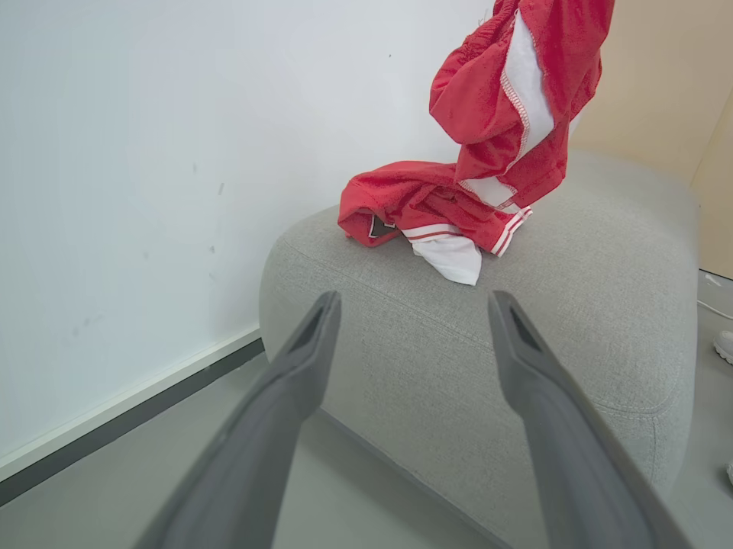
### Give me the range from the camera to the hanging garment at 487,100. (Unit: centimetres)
30cm.

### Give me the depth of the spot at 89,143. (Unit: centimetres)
44cm.

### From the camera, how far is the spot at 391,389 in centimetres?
41cm.

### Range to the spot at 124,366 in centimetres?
56cm.

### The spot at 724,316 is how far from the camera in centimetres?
100cm.

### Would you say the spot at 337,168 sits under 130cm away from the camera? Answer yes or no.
Yes.

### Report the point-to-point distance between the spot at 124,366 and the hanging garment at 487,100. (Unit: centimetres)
59cm.

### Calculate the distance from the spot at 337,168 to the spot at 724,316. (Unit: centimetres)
126cm.

